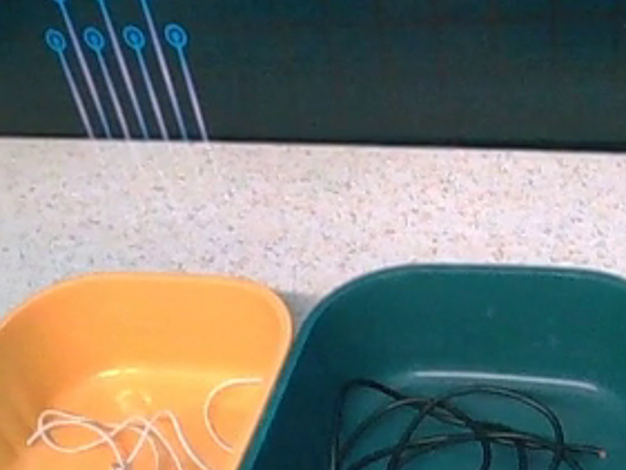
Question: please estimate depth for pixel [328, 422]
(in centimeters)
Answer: 40.3 cm

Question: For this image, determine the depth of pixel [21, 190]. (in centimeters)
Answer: 69.2 cm

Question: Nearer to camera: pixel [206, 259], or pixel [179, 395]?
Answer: pixel [179, 395]

